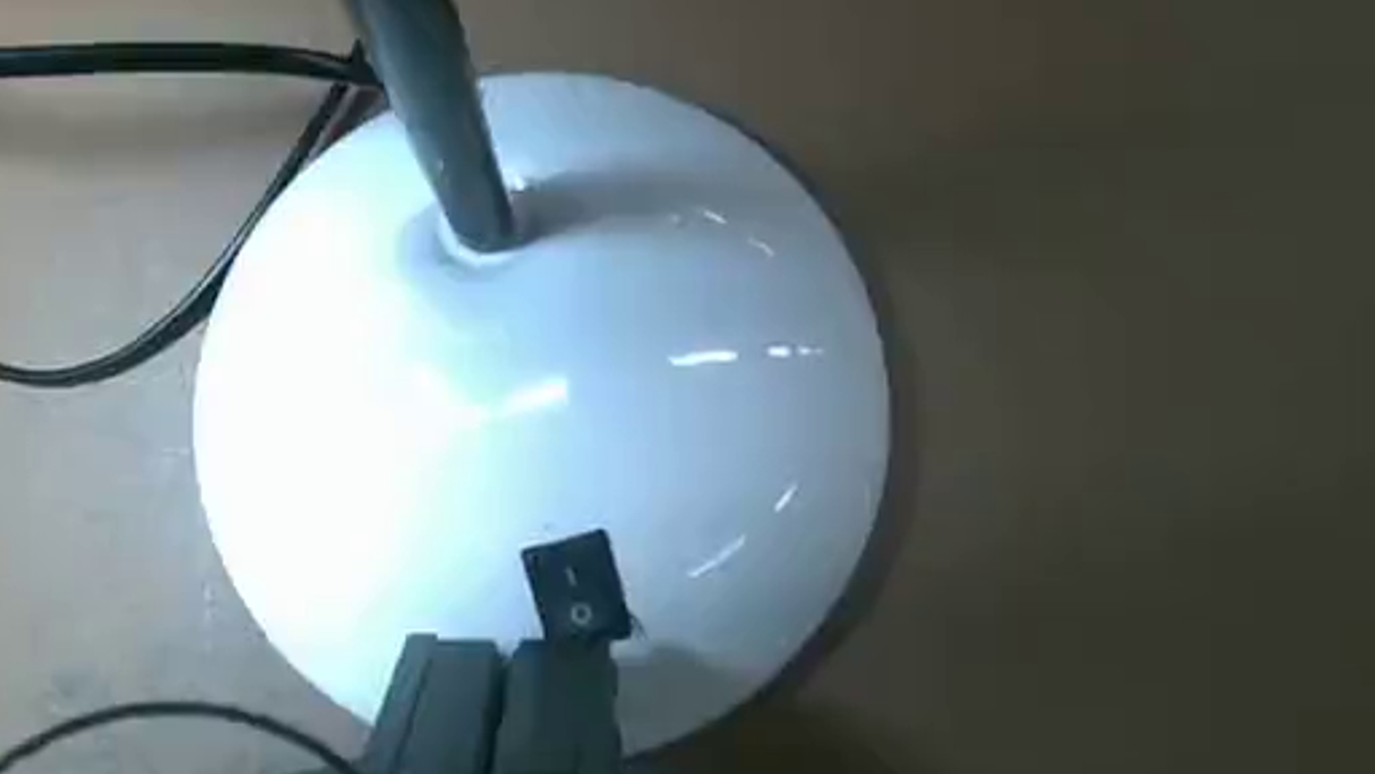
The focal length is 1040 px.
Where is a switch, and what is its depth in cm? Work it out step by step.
Position in the image: (578, 587)
Endpoints: (536, 605), (619, 580)
Size in pixels = √((619 - 536)² + (605 - 580)²) = 87 px
Physical size ≈ 1.5 cm
Depth = focal length × physical size / size in pixels = 1040 × 1.5 / 87 = 17.9 cm
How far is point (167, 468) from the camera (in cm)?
21.8
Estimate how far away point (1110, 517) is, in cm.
20.8
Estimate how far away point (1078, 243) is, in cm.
21.7
